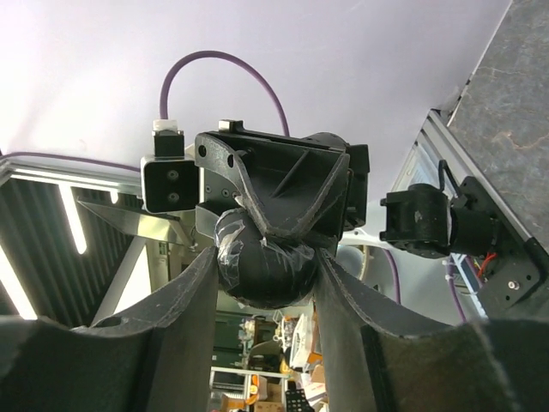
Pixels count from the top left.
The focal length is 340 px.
is the spot at (376, 351) further away than 0.1 m from cam Answer: no
What distance separates the spot at (299, 219) from the spot at (62, 319) in m? Roughly is fine. Answer: 4.16 m
Now find how far the spot at (387, 278) is from the spot at (100, 240). Use m. Roughly is fine. Answer: 3.92 m
Is the camera more than 2 m away from the spot at (100, 240)? Answer: yes
What depth does the camera see the spot at (542, 306) at in m? Roughly is fine. Answer: 0.37 m
Find the distance between the spot at (299, 219) and the camera. Use m. Roughly is fine. Answer: 0.14 m
